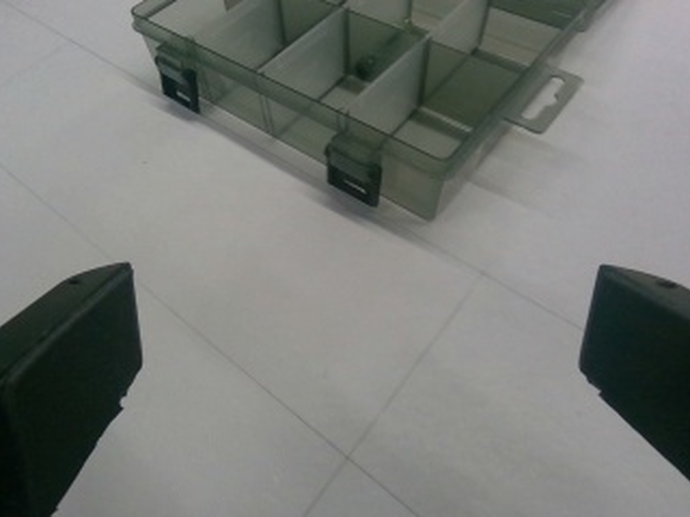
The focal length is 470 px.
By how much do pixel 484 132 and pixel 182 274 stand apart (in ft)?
0.462

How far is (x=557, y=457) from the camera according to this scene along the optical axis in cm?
16.3

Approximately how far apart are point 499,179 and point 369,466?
142 mm

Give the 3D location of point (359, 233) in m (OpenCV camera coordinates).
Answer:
(0.006, -0.011, 0.212)

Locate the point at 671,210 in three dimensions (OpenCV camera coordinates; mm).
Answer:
(144, -21, 215)

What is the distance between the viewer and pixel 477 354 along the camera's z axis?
7.18 inches

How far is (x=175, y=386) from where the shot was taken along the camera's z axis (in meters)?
0.177

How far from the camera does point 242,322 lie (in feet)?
0.626

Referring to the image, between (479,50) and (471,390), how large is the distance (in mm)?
200

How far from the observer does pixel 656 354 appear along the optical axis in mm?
80

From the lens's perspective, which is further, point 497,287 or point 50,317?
point 497,287

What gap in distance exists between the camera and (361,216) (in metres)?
0.218

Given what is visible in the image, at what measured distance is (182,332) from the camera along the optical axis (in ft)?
0.621

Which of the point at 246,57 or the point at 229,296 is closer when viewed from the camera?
the point at 229,296

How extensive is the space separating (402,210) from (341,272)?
43 millimetres

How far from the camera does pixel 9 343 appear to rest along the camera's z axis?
0.061 m

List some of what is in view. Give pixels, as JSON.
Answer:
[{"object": "box", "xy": [365, 74]}]

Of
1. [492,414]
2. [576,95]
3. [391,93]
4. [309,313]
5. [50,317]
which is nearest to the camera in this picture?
[50,317]
